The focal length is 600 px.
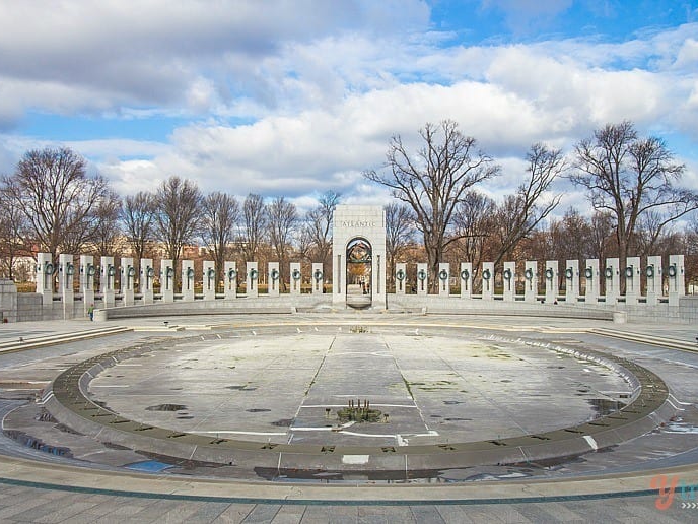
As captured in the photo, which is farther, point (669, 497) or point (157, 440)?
point (157, 440)

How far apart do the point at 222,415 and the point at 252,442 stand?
2.56m

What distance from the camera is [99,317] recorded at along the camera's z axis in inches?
1449

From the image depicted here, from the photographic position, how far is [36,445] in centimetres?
1039

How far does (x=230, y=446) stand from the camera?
942cm

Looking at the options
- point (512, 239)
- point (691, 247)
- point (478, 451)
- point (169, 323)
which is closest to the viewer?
point (478, 451)

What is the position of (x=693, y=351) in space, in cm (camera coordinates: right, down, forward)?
(1314, 343, 2249)

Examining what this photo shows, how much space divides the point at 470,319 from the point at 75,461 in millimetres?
32250

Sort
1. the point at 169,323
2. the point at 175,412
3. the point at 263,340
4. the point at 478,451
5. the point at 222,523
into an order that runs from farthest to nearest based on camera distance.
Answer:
the point at 169,323 → the point at 263,340 → the point at 175,412 → the point at 478,451 → the point at 222,523

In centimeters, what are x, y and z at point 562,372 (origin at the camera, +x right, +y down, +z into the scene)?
(649, 335, 1799)

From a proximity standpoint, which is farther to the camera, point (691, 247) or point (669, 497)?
point (691, 247)

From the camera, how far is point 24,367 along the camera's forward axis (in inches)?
761

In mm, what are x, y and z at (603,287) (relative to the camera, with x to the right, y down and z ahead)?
(28286, 2882, 65788)

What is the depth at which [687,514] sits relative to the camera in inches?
243

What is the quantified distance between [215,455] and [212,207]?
215 feet

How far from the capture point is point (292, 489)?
7217mm

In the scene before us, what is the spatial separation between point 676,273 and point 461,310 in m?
15.6

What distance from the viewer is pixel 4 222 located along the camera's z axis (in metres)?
55.5

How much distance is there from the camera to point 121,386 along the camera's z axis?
15725 millimetres

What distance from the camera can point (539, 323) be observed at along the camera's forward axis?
35167 millimetres

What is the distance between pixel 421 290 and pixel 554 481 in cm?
4449

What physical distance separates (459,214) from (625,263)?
30698 mm
